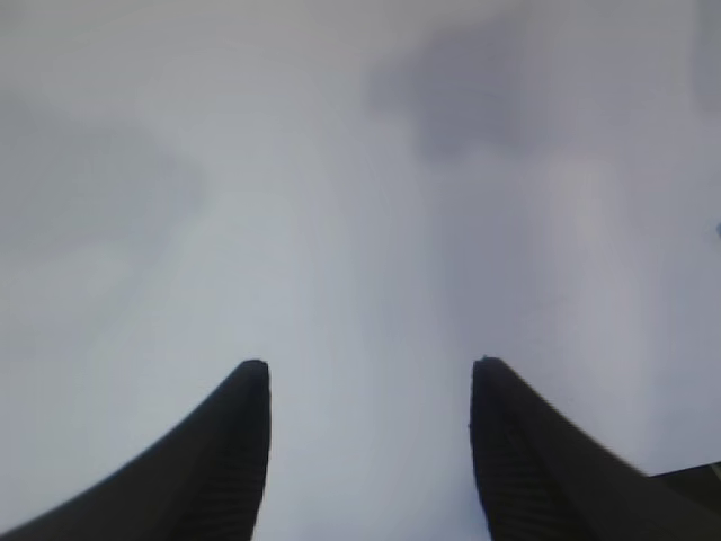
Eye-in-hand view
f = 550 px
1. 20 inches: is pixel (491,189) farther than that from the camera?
Nope
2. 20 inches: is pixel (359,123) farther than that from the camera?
Nope
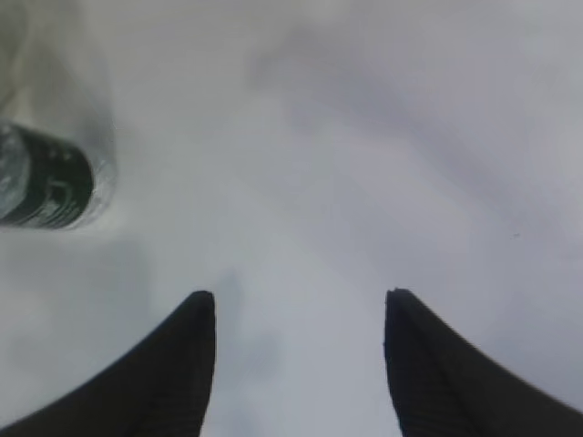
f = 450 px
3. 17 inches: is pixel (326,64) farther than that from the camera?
Nope
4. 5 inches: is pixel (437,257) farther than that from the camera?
Yep
